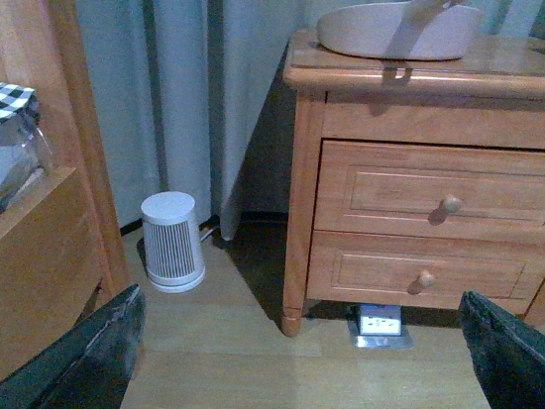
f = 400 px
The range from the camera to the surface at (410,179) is 56.8 cm.
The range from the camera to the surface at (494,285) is 65.6 cm.
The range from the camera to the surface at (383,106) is 51.9 cm.
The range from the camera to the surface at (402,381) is 68.3 cm.
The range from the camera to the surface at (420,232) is 61.0 cm.
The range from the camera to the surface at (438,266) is 64.3 cm.
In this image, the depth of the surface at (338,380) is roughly 68.4 cm.
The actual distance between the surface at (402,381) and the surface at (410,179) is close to 36.6 cm.
